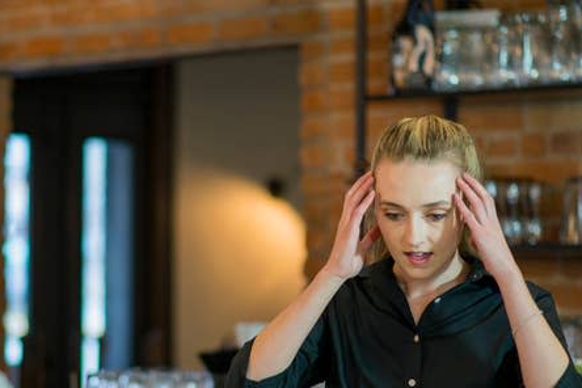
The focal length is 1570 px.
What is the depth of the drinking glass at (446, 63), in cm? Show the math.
Edges: (446, 30), (446, 89)
True size ≈ 16.9 cm
Size in the image = 89 − 30 = 59 px
Depth = focal length × true size / size in the image = 1570 × 16.9 / 59 = 449.7 cm
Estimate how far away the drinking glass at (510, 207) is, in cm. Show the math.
Edges: (509, 179), (511, 244)
True size ≈ 18.0 cm
Size in the image = √((511 − 509)² + (244 − 179)²) = 65 px
Depth = focal length × true size / size in the image = 1570 × 18.0 / 65 = 434.8 cm
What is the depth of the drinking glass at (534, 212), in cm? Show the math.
Edges: (532, 180), (533, 244)
True size ≈ 17.5 cm
Size in the image = √((533 − 532)² + (244 − 180)²) = 64 px
Depth = focal length × true size / size in the image = 1570 × 17.5 / 64 = 429.3 cm
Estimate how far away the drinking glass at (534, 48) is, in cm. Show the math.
Edges: (532, 12), (537, 83)
True size ≈ 19.6 cm
Size in the image = √((537 − 532)² + (83 − 12)²) = 71 px
Depth = focal length × true size / size in the image = 1570 × 19.6 / 71 = 433.4 cm
